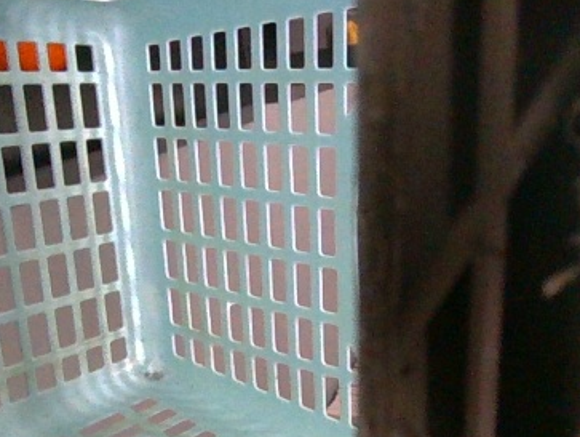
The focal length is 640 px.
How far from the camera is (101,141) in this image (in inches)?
13.77

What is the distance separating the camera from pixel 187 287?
35.8cm

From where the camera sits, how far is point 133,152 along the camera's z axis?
0.357m

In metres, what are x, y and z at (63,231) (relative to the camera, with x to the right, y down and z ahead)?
(-0.108, 0.007, 0.324)

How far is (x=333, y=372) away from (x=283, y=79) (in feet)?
0.443

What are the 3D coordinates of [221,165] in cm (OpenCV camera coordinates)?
(-3.4, -2.6, 33.4)

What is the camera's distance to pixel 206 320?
0.352 metres

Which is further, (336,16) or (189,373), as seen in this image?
(189,373)

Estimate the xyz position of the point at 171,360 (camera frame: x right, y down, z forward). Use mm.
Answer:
(-67, 82, 371)

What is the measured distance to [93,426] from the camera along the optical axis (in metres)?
0.339

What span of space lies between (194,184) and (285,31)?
0.102 metres

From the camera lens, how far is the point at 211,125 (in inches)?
12.62

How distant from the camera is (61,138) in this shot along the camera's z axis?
12.99 inches

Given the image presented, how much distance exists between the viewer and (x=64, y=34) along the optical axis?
1.052ft

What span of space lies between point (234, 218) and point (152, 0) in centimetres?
10.9

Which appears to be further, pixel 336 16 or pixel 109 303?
pixel 109 303

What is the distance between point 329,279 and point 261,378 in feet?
0.245

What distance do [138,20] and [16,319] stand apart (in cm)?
15.6

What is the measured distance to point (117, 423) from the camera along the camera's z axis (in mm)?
339

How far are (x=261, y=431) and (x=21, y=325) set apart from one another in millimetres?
128
